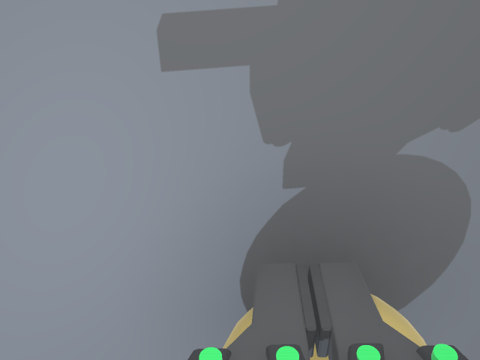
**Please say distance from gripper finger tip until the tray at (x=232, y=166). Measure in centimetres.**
3.6

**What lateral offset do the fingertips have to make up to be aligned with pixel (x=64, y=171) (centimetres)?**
left by 6.4

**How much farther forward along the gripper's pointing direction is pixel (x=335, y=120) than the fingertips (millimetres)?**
25

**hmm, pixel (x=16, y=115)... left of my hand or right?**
left

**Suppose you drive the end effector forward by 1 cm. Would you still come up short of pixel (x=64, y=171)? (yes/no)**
Yes.

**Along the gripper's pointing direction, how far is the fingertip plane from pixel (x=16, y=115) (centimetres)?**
2.0

